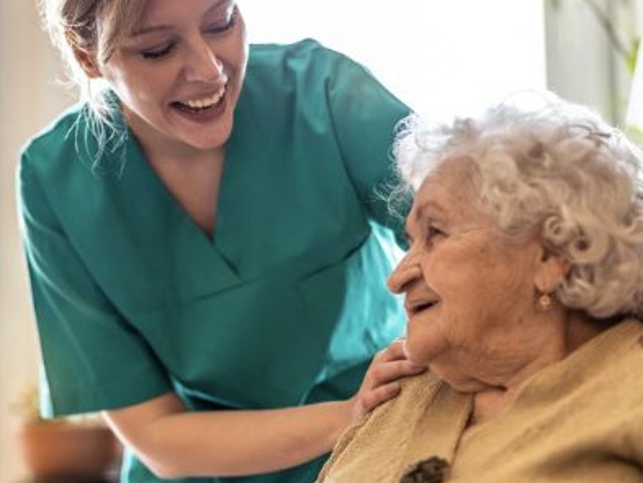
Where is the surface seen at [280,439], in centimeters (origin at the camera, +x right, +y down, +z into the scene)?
(-5, 25, 187)

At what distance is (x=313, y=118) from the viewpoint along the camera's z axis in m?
2.05

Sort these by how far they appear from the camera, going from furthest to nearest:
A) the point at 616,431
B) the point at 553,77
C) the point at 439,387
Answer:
the point at 553,77 > the point at 439,387 > the point at 616,431

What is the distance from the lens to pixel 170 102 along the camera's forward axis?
189cm

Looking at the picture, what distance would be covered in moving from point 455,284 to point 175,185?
0.70 m

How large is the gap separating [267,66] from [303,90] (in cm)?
7

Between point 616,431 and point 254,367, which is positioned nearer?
point 616,431

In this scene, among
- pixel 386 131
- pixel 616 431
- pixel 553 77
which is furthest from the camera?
pixel 553 77

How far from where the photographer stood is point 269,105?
2.09 meters

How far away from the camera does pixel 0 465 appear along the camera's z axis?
293cm

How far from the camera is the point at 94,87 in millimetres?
2085

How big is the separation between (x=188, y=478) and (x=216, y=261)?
0.31 meters

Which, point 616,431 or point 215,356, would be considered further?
point 215,356

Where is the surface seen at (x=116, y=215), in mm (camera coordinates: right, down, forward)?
(-281, -36, 2061)

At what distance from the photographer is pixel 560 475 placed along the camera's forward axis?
136 centimetres

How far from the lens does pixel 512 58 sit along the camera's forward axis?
300 centimetres

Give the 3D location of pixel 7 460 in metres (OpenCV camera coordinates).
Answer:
(-0.61, 0.43, 2.93)

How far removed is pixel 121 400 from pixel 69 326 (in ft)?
0.43

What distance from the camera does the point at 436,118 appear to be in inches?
66.0

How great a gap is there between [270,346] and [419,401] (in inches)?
17.4

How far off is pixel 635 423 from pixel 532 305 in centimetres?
22

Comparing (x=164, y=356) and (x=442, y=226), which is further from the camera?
(x=164, y=356)

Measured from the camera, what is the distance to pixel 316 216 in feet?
6.69
